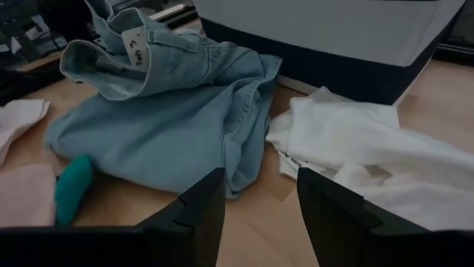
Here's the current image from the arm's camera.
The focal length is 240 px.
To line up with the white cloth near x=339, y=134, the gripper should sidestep right.
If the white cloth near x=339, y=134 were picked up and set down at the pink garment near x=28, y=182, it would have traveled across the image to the left.
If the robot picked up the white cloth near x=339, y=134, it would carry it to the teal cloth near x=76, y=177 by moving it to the left in the frame.
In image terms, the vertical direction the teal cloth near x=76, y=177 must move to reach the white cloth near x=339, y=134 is up.
